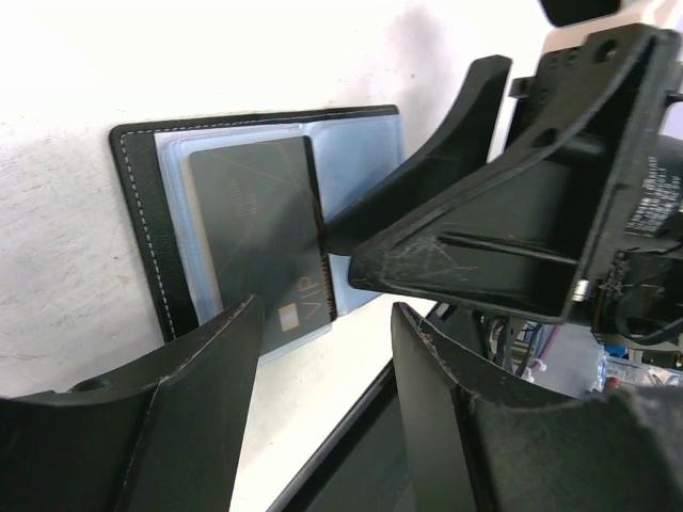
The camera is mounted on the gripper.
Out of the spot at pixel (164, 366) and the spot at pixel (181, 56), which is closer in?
the spot at pixel (164, 366)
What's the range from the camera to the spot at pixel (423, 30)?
~25.7 centimetres
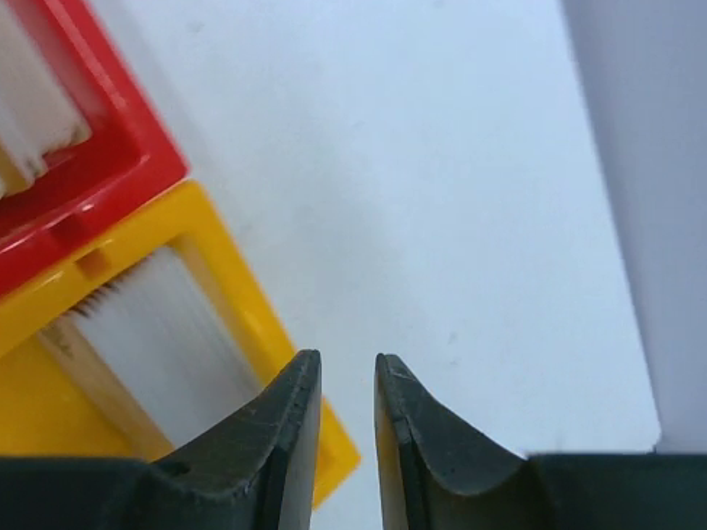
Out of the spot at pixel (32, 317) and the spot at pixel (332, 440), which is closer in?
the spot at pixel (32, 317)
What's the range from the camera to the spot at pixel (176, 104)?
~22.2 centimetres
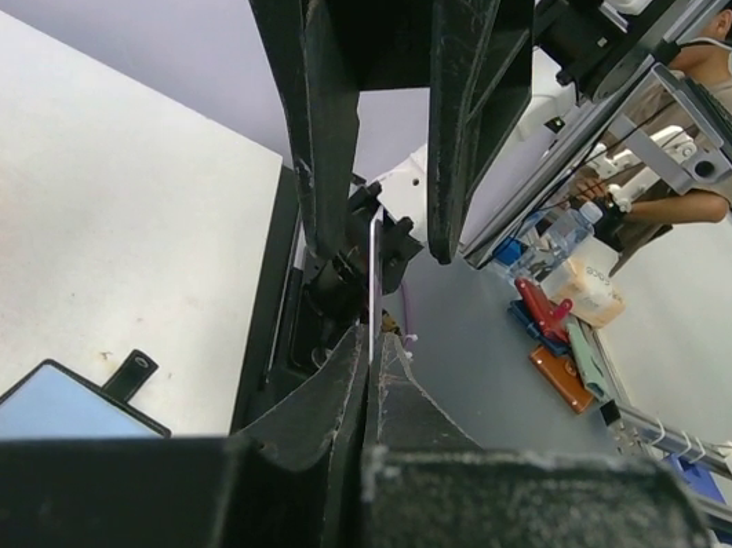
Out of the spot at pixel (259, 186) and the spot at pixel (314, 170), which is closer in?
the spot at pixel (314, 170)
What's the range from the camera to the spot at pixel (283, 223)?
~66.7 centimetres
